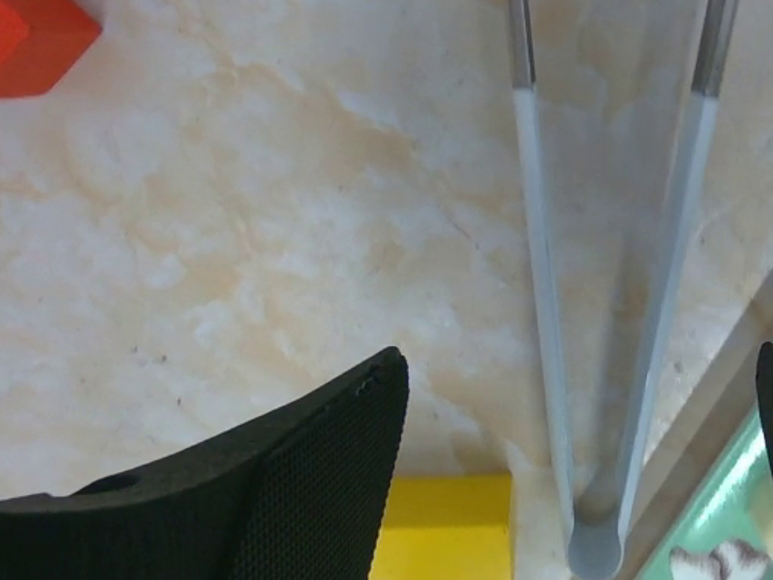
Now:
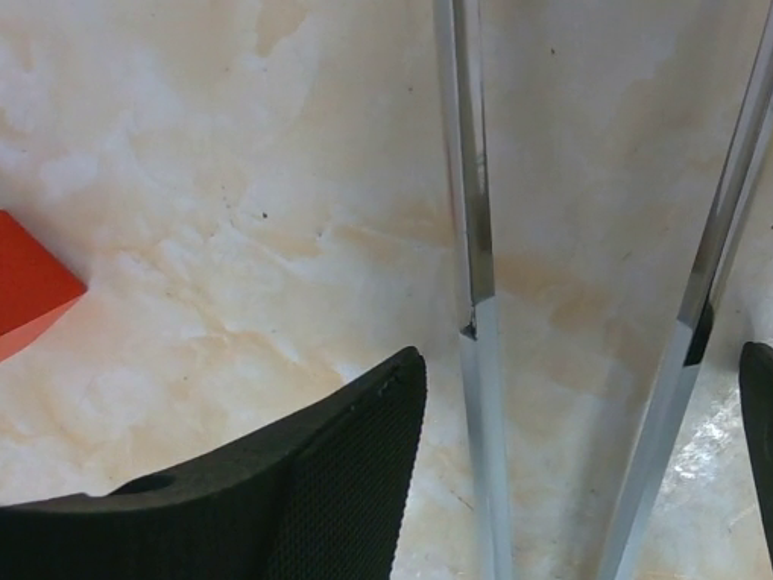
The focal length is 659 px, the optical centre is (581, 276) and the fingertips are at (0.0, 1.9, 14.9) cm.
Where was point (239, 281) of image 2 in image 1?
[246, 12]
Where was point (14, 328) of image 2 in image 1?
[44, 30]
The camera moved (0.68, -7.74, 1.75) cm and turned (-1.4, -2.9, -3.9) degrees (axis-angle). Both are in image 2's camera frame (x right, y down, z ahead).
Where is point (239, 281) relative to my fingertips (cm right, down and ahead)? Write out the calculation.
Match in image 1: (246, 12)
Lens distortion: small
With the camera's turn undone = (246, 12) rotated by (1.4, 2.9, 3.9) degrees = (303, -21)
Shift in y = -21 - 281 = -302 px
Pixels from centre = -21 - 276 = -297 px
Depth = (focal length × move down - pixels from centre × move ahead) / shift = (659 × (-7.74) - (-297) × 1.75) / (-302) = (-5100.66 - (-519.75)) / (-302) = -4580.91 / (-302) = 15.2 cm
Right of the camera = (x - centre x) × depth / focal length = (239 - 581) × 15.2 / 659 = -7.9 cm
Down from the camera = (y - centre y) × depth / focal length = (281 - 276) × 15.2 / 659 = 0.1 cm
From the fingertips = (right, down, depth) - fingertips = (-7.9, 0.1, 15.2) - (0.0, 1.9, 14.9) = (-7.9, -1.8, 0.3) cm
Between the fingers? no
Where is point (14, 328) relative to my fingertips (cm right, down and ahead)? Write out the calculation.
Match in image 1: (44, 30)
Lens distortion: small
With the camera's turn undone = (44, 30) rotated by (1.4, 2.9, 3.9) degrees = (110, -13)
Shift in y = -13 - 328 = -341 px
Pixels from centre = -13 - 276 = -289 px
Depth = (focal length × move down - pixels from centre × move ahead) / shift = (659 × (-7.74) - (-289) × 1.75) / (-341) = (-5100.66 - (-505.75)) / (-341) = -4594.91 / (-341) = 13.5 cm
Right of the camera ≈ -11.8 cm
Down from the camera ≈ 1.1 cm
From the fingertips = (right, down, depth) - fingertips = (-11.8, 1.1, 13.5) - (0.0, 1.9, 14.9) = (-11.8, -0.8, -1.4) cm
Between the fingers? no
